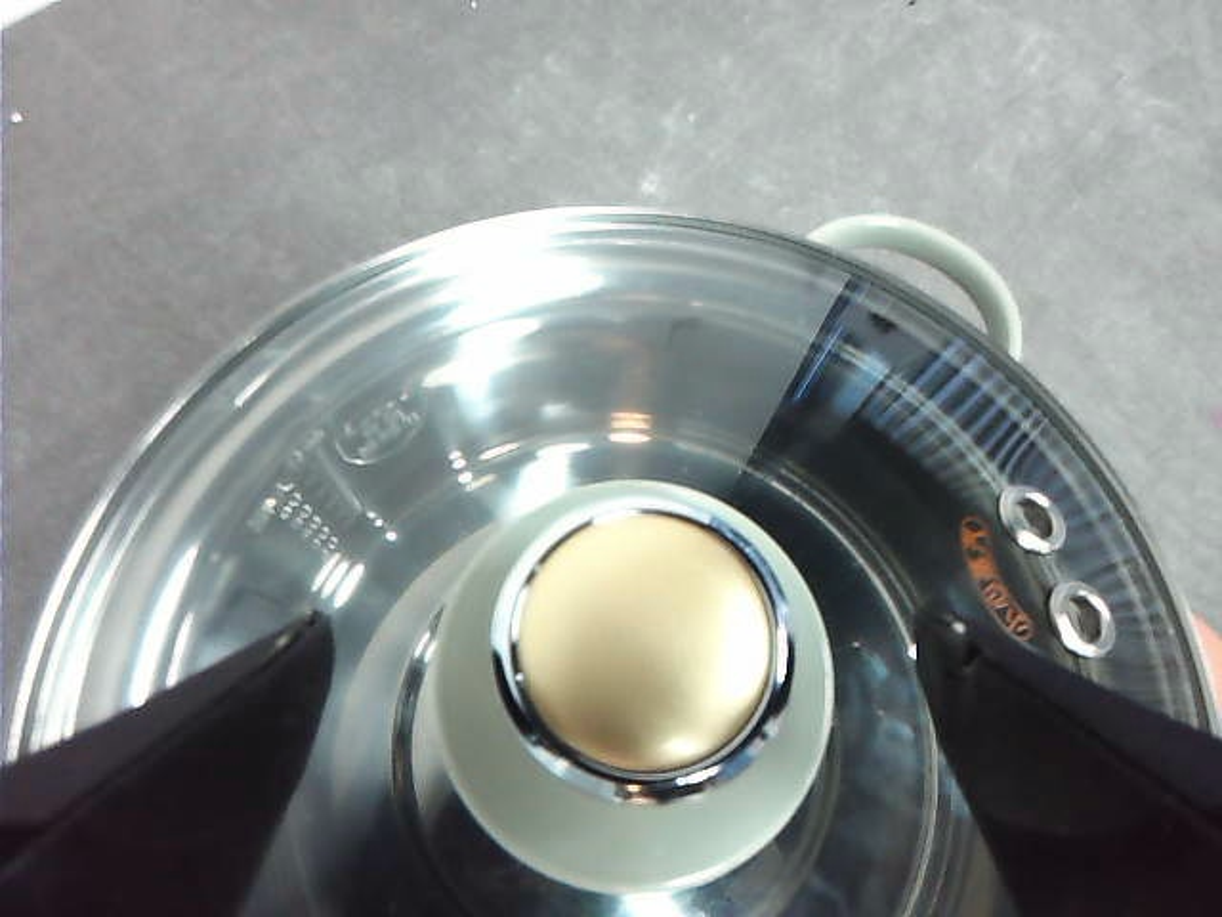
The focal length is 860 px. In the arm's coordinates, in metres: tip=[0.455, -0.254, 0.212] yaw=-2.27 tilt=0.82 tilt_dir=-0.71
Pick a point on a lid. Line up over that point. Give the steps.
Lid: at (860, 463)
Spot straight below the gripper: (625, 635)
Offset right in the image ≈ 0.068 m
Offset up in the image ≈ 0.073 m
Image right, in the arm's axes = (cos(yaw), sin(yaw)) = (cos(-2.27), sin(-2.27)) = (-0.644, -0.765)
Image up, in the arm's axes = (-sin(yaw), cos(yaw)) = (0.765, -0.644)
Move = offset right * image right + offset up * image up = 0.068 * (-0.644, -0.765) + 0.073 * (0.765, -0.644) = (0.012, -0.099) m
Target = tip + move = (0.455, -0.254) + (0.012, -0.099) = (0.467, -0.353) m
Distance to move = sqrt(0.012^2 + (-0.099)^2) = 0.100 m
Already lined up (within 0.02 m)? 0.100 >= 0.02, so no
